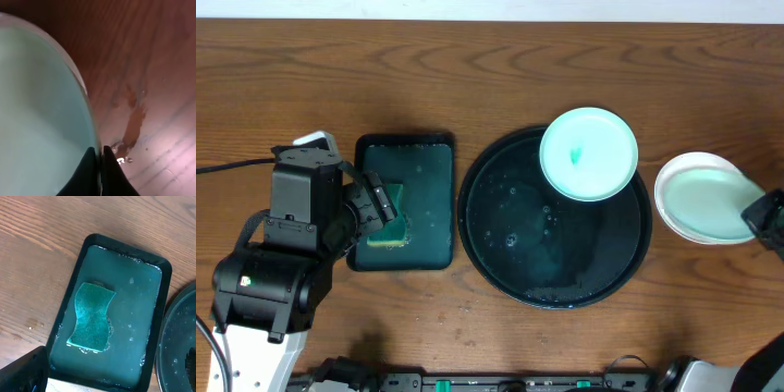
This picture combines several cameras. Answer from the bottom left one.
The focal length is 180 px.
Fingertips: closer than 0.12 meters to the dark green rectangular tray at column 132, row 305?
Nope.
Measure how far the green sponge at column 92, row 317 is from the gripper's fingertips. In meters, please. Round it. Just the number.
0.23
